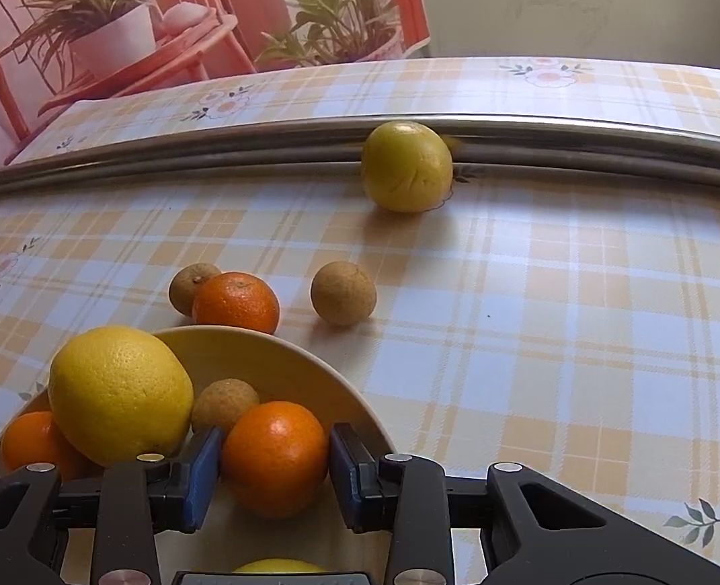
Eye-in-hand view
> Is the point at (500,36) or is the point at (37,481) the farther one from the camera?
It would be the point at (500,36).
> From this vantage point, how far off is the point at (214,286), in centimetres? Roughly is fine.
It's 21 cm away.
> Which of the point at (251,383) and the point at (384,286) is at the greater distance from the camera?
The point at (384,286) lies farther out.
> Is the camera more than 26 cm away from the point at (265,416)? True or false?
False
> 50 cm — is the point at (634,21) closer than that to the camera? True or false?
False
> distance from the point at (251,383) to the point at (634,21), in centimetres? Roughly is fine.
roughly 136 cm
